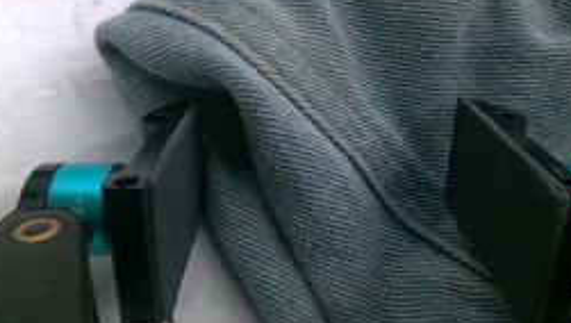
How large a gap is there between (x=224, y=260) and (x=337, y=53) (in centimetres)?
4.6

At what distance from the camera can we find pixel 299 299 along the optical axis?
87 millimetres

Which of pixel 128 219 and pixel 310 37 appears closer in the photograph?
pixel 128 219

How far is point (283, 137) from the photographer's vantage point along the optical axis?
0.084m

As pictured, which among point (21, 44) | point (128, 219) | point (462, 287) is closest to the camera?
point (128, 219)

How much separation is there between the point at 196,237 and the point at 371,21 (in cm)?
5.5

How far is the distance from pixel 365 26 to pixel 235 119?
0.106ft

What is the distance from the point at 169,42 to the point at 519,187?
0.062m

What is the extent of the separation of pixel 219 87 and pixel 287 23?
19 mm

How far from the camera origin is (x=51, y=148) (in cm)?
10.0

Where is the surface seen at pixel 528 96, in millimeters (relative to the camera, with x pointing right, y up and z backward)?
(47, 13, -94)

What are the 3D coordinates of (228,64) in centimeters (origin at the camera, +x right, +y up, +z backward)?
(-1.0, 1.6, -8.3)

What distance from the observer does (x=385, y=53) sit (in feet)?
0.320

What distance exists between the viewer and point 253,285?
98mm

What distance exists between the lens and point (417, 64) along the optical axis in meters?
0.097

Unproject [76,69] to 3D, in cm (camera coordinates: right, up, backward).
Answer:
(-4.8, 2.1, -11.1)

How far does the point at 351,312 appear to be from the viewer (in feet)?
0.283

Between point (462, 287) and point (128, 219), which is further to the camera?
point (462, 287)

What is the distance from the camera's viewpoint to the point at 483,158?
0.276 feet

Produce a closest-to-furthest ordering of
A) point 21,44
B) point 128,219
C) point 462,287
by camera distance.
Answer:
point 128,219 < point 462,287 < point 21,44

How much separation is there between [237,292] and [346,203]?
3.1cm

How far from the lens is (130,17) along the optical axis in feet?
0.294
